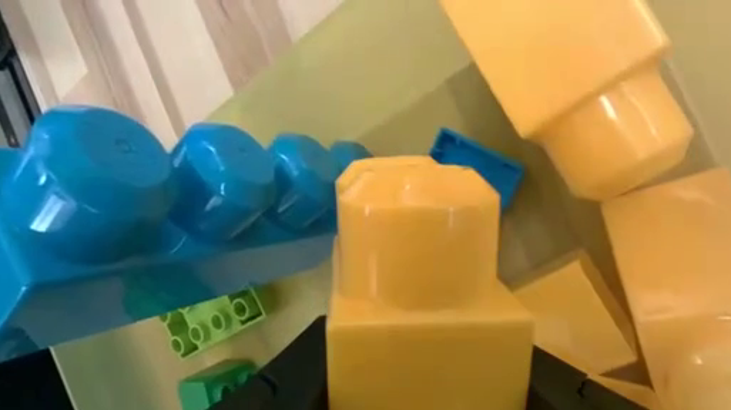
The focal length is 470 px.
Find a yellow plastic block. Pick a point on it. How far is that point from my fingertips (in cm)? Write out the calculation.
Where the fingertips would meet: at (411, 338), depth ≈ 10.9 cm
Yellow plastic block: at (429, 326), depth ≈ 6.9 cm
Forward = object depth - fingertip depth = 6.9 - 10.9 = -4.0 cm
Right of the fingertips ≈ -0.1 cm
Down from the fingertips ≈ -0.8 cm
Distance = √(forward² + right² + down²) = √((-4.0)² + (-0.1)² + (-0.8)²) = 4.1 cm
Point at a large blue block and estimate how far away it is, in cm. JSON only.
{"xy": [77, 219], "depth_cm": 8.3}
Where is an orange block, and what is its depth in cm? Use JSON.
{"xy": [566, 54], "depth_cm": 9.4}
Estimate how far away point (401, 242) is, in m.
0.070
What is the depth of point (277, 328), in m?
0.224
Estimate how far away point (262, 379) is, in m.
0.074
